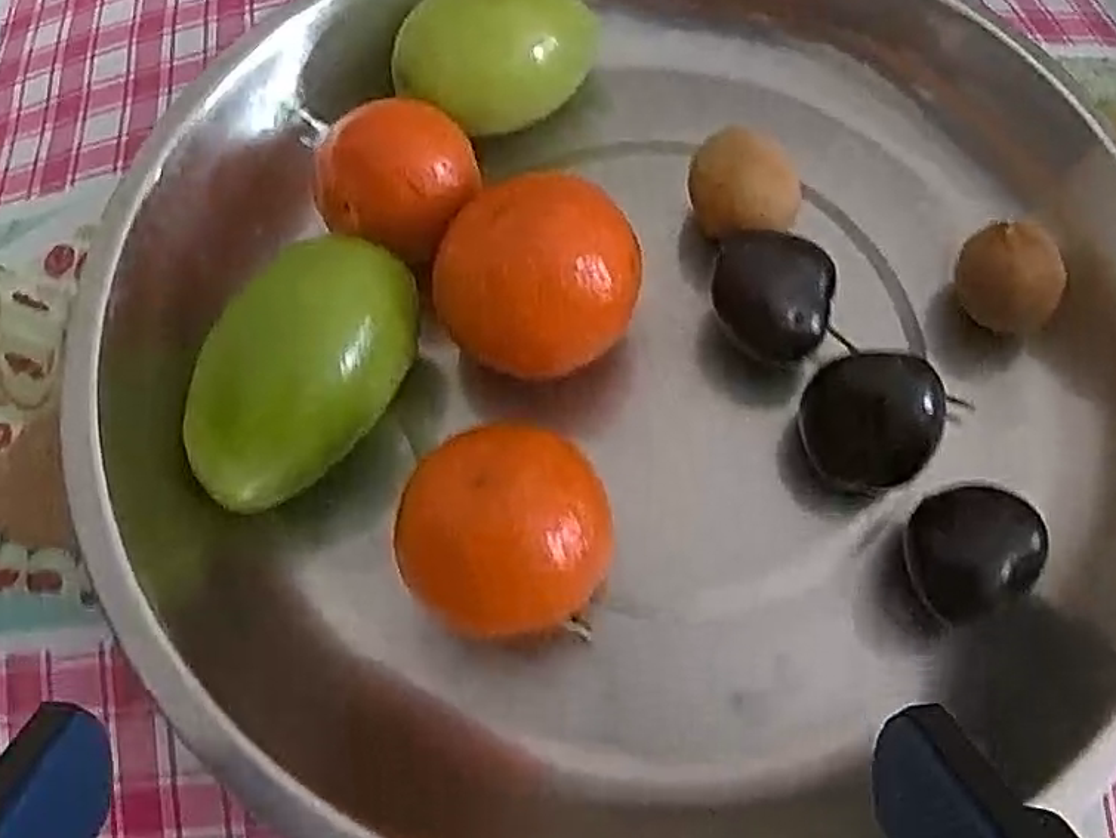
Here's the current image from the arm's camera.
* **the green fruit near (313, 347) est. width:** 0.037 metres
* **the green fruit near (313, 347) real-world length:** 0.056 metres
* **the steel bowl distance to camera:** 0.154 metres
